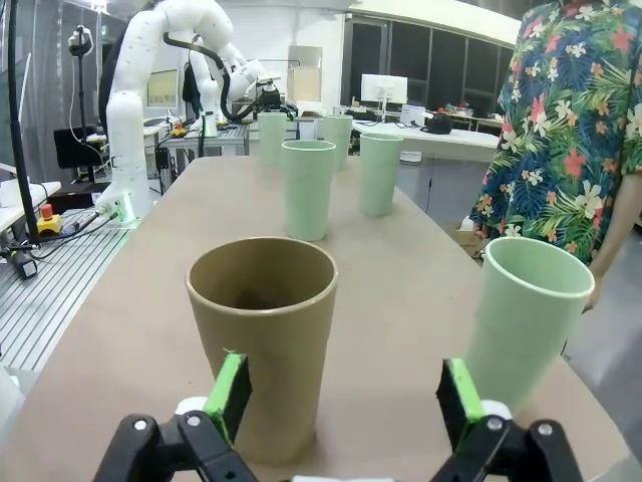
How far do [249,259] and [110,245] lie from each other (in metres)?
0.831

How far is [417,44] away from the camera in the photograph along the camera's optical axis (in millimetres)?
5442

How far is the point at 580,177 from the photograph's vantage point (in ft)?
1.859

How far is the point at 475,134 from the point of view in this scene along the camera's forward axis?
7.643ft

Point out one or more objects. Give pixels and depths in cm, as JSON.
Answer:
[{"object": "tan cup", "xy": [265, 331], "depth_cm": 17.4}]

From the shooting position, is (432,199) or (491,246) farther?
(432,199)

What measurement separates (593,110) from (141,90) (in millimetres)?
1116

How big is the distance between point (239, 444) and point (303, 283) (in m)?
0.134

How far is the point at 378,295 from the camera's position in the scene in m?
0.474

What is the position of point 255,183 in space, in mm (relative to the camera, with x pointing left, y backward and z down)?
(172, -919, -185)

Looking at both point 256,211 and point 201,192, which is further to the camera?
point 201,192

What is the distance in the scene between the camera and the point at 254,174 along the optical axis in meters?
0.997

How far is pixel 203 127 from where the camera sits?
2.322 meters

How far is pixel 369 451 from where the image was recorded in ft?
0.869

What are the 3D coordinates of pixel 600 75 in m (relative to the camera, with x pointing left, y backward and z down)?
(-0.525, -0.472, -0.335)

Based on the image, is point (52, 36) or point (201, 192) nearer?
point (201, 192)

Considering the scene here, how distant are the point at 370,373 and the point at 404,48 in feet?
21.278

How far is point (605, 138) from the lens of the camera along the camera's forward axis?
0.506 m
